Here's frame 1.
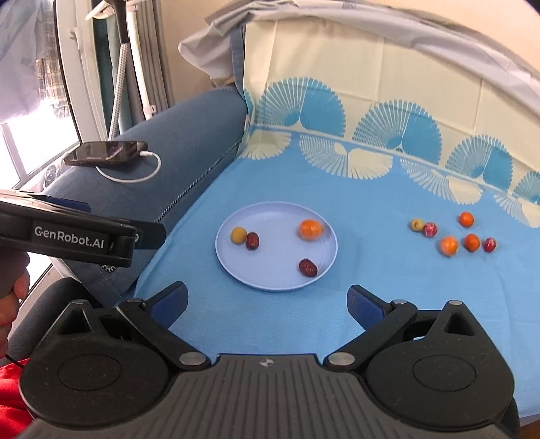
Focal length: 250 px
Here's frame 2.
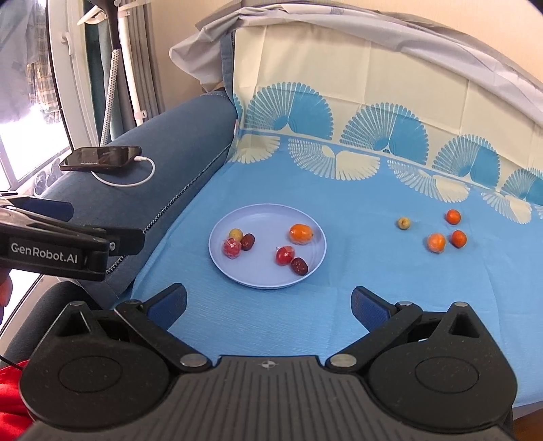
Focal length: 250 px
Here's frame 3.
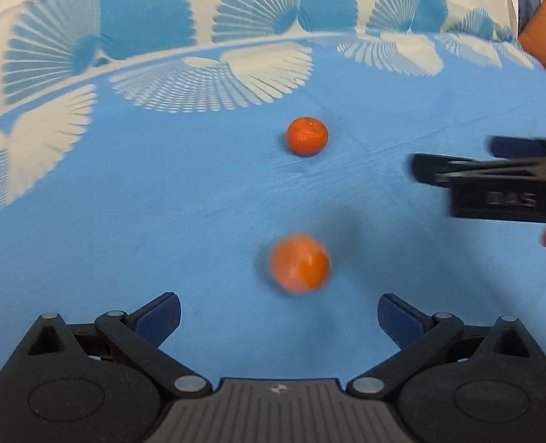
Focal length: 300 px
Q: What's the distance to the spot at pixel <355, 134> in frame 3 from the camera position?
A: That's 29.0 cm.
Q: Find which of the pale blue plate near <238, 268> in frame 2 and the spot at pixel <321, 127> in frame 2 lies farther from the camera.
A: Looks like the spot at pixel <321, 127> in frame 2.
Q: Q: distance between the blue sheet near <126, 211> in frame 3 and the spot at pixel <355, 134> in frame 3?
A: Straight line: 22.7 cm.
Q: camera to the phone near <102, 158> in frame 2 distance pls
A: The camera is 36.0 cm from the phone near <102, 158> in frame 2.
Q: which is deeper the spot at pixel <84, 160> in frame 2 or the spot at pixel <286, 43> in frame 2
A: My answer is the spot at pixel <286, 43> in frame 2.
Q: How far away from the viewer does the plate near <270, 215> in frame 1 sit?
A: The plate near <270, 215> in frame 1 sits about 47.5 cm away.
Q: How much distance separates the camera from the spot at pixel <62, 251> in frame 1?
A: Looks like 9.1 cm.
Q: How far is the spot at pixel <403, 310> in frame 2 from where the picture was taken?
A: It's roughly 8.3 cm from the lens.
